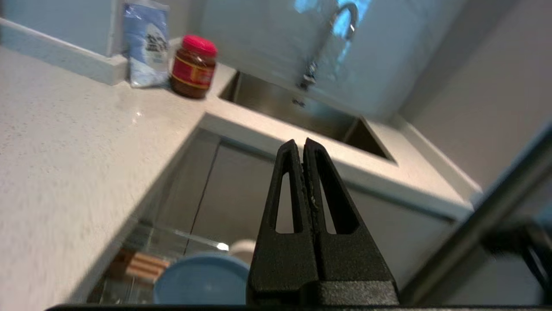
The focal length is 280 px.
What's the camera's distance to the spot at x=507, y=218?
626 mm
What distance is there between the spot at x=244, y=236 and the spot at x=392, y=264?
414 mm
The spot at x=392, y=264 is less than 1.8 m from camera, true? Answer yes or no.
yes
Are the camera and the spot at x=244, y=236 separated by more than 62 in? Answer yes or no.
no
